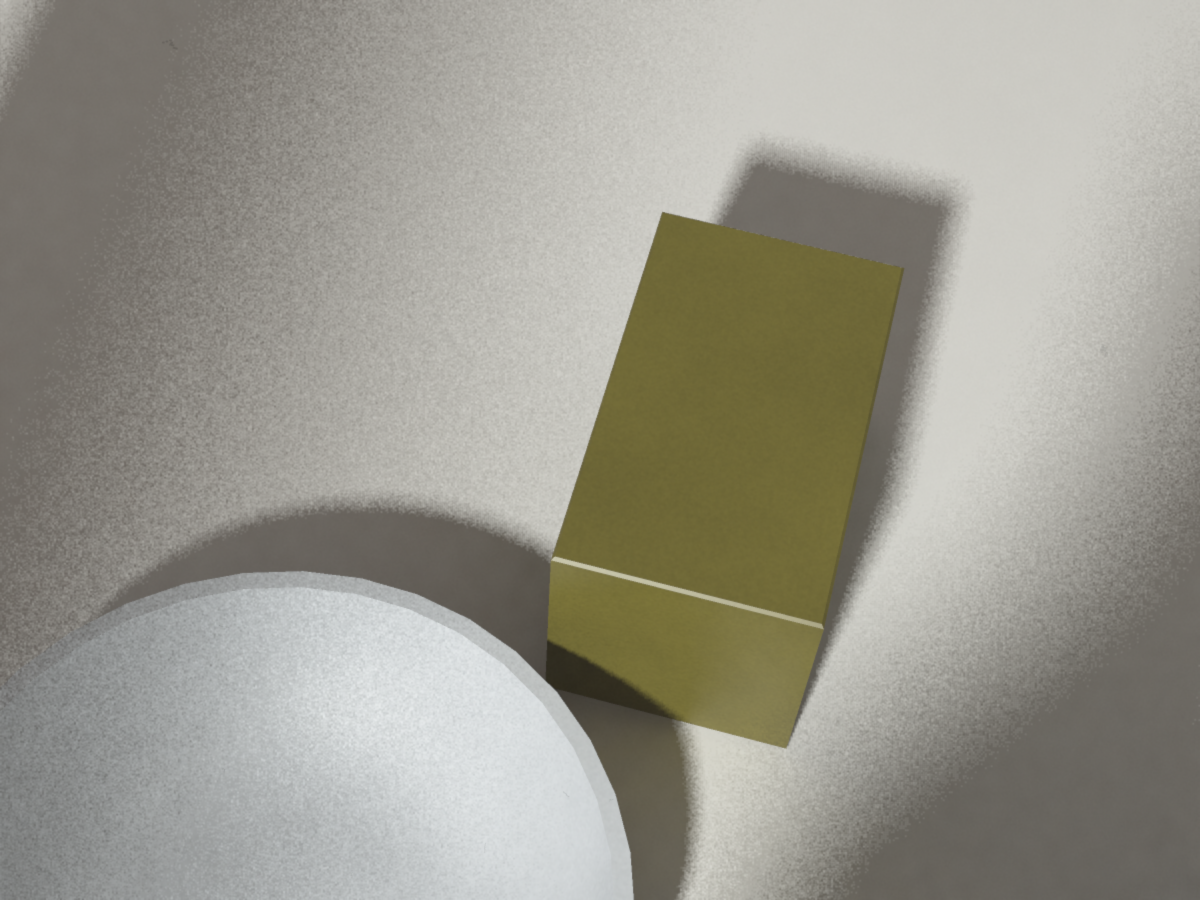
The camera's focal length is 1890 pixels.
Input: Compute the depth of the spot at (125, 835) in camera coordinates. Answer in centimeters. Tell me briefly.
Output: Approximately 30.7 centimetres.
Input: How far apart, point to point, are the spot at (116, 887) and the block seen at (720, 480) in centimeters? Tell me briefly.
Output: approx 11.7 centimetres
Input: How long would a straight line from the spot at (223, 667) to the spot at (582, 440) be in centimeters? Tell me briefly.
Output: Straight line: 8.3 centimetres.
